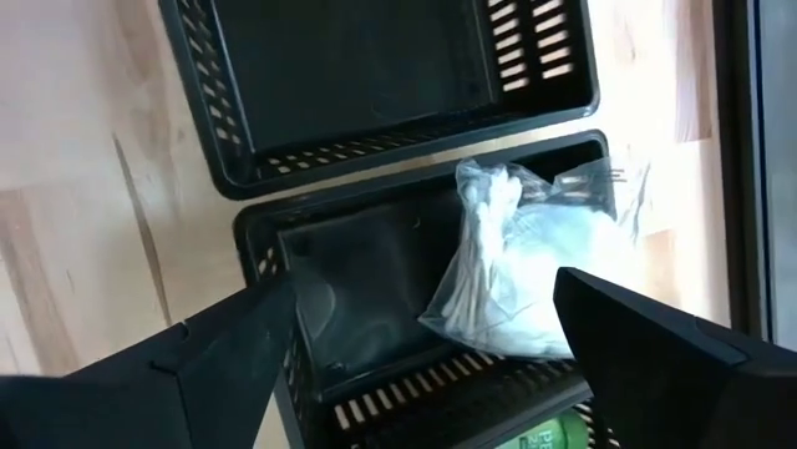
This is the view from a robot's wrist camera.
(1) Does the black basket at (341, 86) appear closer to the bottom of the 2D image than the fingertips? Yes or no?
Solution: No
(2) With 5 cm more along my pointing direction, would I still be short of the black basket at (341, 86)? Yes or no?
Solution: Yes
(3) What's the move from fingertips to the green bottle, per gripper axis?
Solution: 7.8 cm to the right, then 12.3 cm down, then 6.7 cm forward
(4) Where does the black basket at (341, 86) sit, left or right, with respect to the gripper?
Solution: Left
